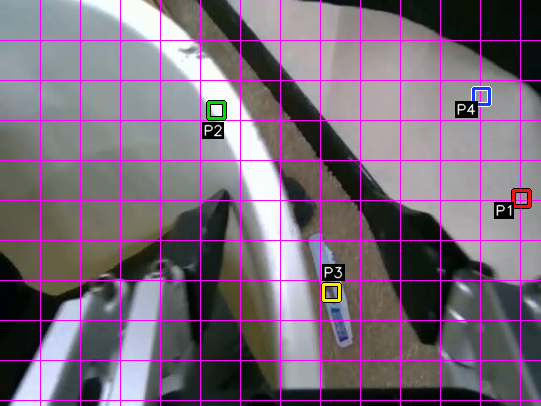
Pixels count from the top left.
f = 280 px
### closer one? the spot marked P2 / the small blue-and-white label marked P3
the spot marked P2

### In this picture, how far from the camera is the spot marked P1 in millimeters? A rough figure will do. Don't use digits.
one hundred ninety-two millimetres

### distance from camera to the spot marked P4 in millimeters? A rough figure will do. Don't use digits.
one hundred eighty-four millimetres

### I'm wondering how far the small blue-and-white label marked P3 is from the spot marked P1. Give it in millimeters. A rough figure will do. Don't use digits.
two hundred millimetres

